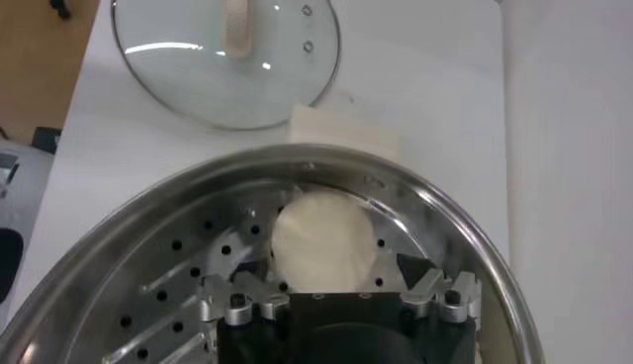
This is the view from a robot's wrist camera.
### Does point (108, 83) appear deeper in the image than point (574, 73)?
no

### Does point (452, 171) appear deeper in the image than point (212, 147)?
yes

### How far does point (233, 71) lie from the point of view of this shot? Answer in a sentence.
I'd estimate 0.415 m.

